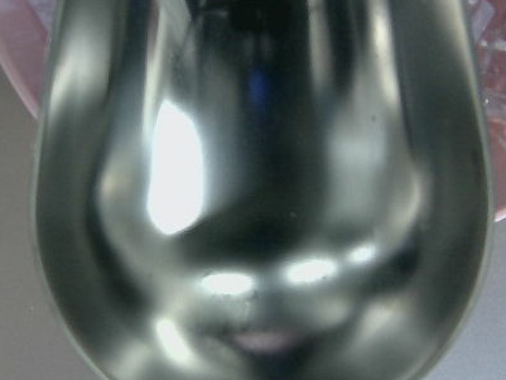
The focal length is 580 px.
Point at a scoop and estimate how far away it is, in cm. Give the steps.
Location: (264, 213)
Edge pixels: (38, 162), (487, 162)
Apparent size = 487 − 38 = 449 px
True size ≈ 10.2 cm
Distance from the camera = focal length × true size ÷ apparent size = 580 × 10.2 ÷ 449 = 13.2 cm
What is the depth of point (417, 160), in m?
0.133
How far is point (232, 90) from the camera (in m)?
0.131
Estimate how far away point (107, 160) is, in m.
0.130
